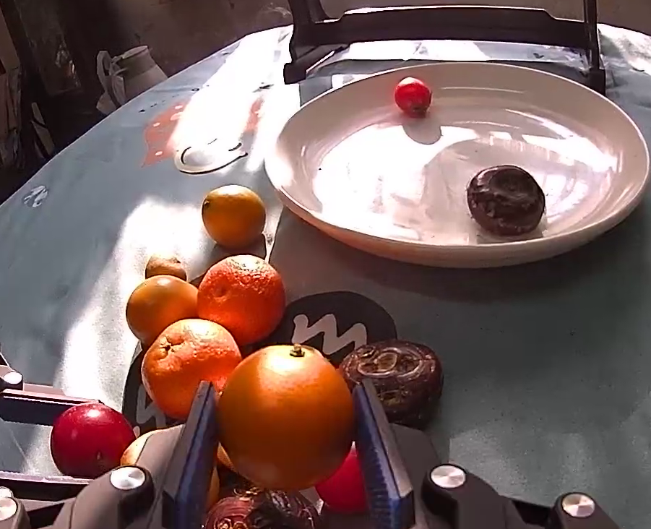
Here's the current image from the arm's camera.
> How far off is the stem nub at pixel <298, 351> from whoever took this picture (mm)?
Approximately 114 mm.
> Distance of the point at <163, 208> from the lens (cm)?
Roughly 33.6 cm from the viewpoint.
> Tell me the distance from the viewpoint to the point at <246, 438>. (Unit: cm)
Close to 10.2 cm.
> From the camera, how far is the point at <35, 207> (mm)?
It's 403 mm away.
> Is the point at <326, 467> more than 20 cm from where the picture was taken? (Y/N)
N
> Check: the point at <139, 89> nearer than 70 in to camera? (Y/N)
Y
